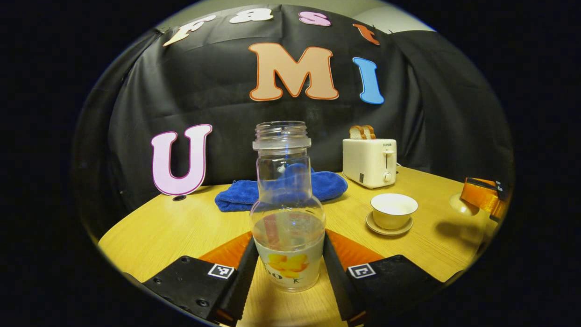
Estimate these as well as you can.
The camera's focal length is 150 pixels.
Q1. What's the camera depth reading for the surface at [393, 192], in centimetres? Leave out the unit.
A1. 34

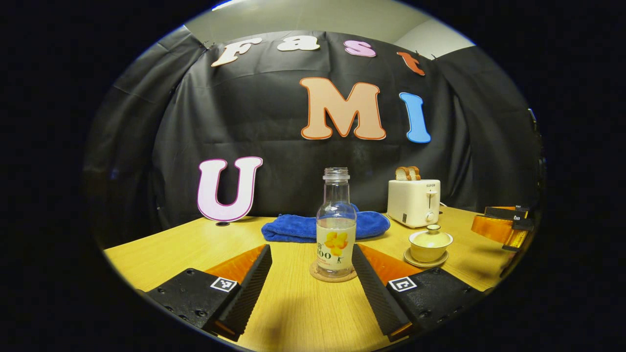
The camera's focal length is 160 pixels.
Q2. What's the camera depth reading for the surface at [254, 79], in centimetres? Leave out the unit.
A2. 53

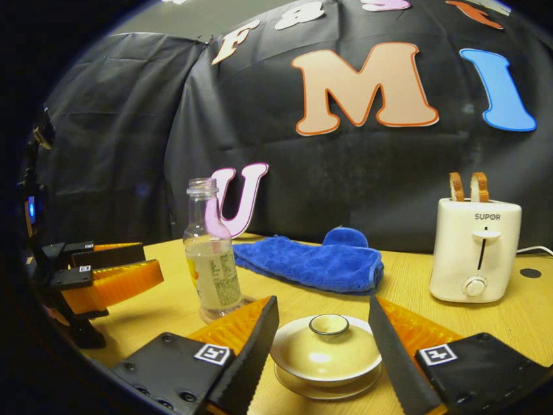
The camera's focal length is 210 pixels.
Q3. What's the camera depth reading for the surface at [178, 290], in centimetres? Leave out the unit.
A3. 34

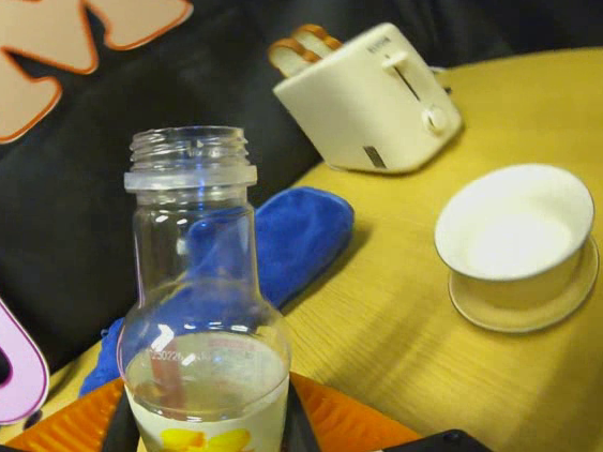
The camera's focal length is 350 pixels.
Q4. What's the camera depth reading for the surface at [370, 373], in centimetres? Leave out the unit.
A4. 18

